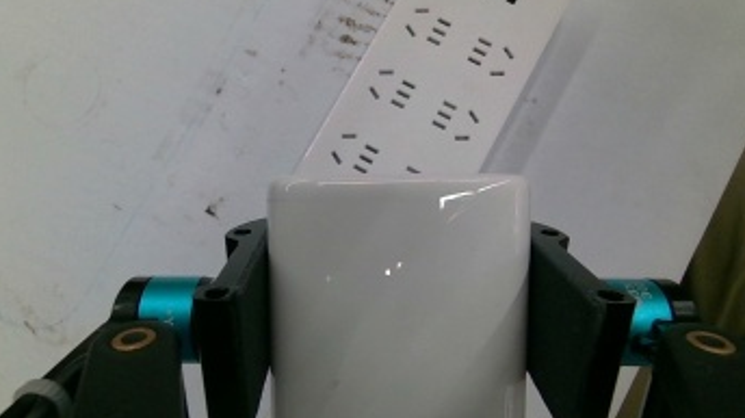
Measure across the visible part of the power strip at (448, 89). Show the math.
Actual size ≈ 8.5 cm
Edges: (371, 44), (503, 122)
Size in the image = √((503 − 371)² + (122 − 44)²) = 153 px
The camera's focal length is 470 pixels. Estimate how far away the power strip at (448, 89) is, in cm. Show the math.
Distance from the camera = focal length × actual size ÷ size in the image = 470 × 8.5 ÷ 153 = 26.1 cm
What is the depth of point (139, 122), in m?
0.291
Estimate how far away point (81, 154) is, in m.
0.289
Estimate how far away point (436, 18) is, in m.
0.262
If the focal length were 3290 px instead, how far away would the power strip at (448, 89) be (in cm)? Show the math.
Distance from the camera = focal length × actual size ÷ size in the image = 3290 × 8.5 ÷ 153 = 182.8 cm
